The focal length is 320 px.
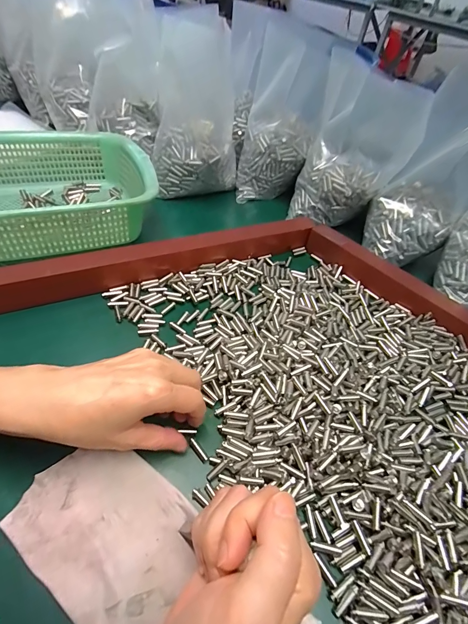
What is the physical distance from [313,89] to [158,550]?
57.2 centimetres

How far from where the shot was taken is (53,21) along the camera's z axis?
554mm

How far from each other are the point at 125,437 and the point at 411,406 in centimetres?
25.8

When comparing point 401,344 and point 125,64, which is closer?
point 401,344

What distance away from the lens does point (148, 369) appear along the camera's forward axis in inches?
8.80

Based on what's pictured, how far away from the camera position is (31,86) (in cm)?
61.5

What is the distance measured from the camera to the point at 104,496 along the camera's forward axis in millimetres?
232

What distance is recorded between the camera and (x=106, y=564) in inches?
8.09

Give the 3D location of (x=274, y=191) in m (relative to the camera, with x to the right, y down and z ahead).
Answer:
(0.069, -0.202, 0.542)

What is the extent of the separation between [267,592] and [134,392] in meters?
0.129

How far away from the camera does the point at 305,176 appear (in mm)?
481

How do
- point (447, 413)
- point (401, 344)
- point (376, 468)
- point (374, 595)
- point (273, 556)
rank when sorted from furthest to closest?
point (401, 344) → point (447, 413) → point (376, 468) → point (374, 595) → point (273, 556)

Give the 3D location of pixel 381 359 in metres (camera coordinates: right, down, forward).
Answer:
(0.154, 0.050, 0.337)

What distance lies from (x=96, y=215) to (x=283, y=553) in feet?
1.160

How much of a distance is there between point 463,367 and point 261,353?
0.211 metres

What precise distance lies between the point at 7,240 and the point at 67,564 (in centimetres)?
30.2

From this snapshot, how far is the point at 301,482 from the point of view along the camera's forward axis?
24.6 cm

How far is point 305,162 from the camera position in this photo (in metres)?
0.492

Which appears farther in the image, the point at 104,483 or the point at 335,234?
the point at 335,234

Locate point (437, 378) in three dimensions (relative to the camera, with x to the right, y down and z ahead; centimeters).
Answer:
(20.8, 6.7, 32.8)

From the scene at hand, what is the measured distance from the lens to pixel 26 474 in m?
0.236

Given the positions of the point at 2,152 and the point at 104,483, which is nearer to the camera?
the point at 104,483

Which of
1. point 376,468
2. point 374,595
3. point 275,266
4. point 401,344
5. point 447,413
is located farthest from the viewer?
point 275,266
